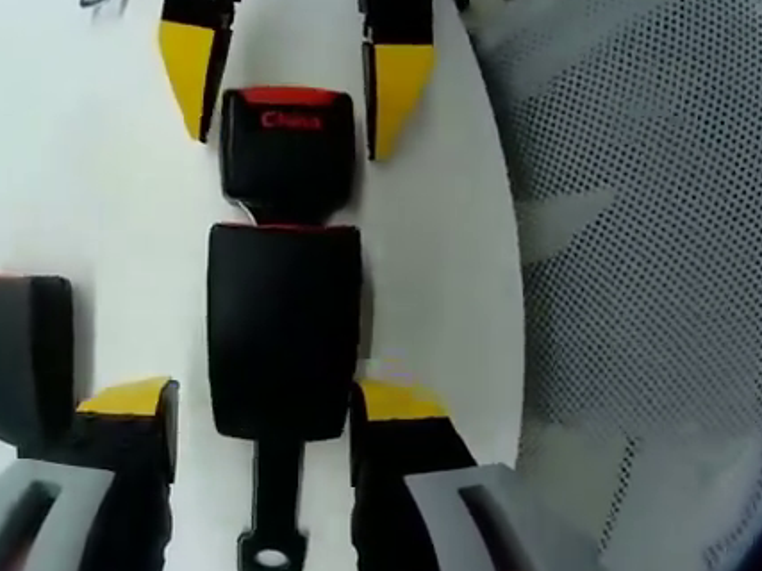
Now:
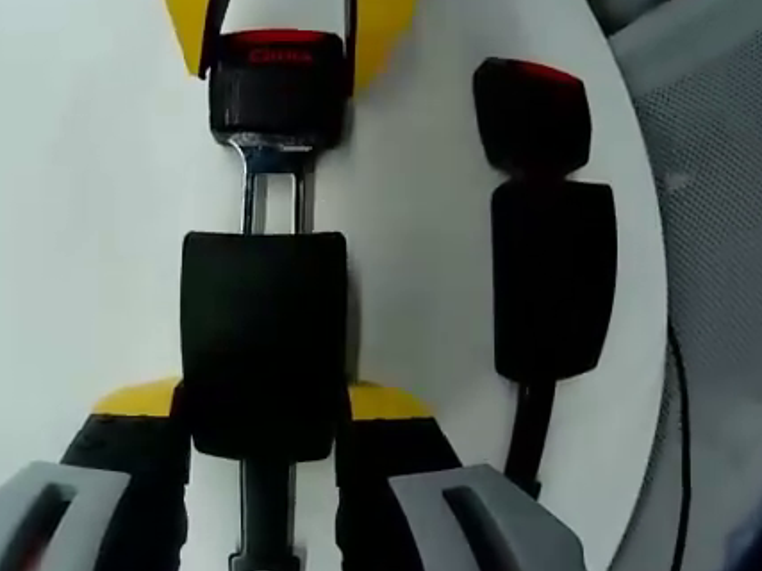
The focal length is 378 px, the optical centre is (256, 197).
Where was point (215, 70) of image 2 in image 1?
moved
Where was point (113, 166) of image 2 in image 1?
out of view
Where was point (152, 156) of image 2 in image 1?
out of view
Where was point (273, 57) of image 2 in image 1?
moved
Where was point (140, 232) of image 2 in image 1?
out of view
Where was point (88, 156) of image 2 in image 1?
out of view
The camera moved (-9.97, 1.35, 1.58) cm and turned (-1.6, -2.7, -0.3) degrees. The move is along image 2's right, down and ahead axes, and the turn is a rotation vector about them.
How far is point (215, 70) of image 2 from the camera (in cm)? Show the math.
Match in image 1: it moved, so can't triangulate
Depth by eye: about 13.5 cm
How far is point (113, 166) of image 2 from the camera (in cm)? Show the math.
Match in image 1: out of view, so can't triangulate
Depth by eye: about 15.3 cm
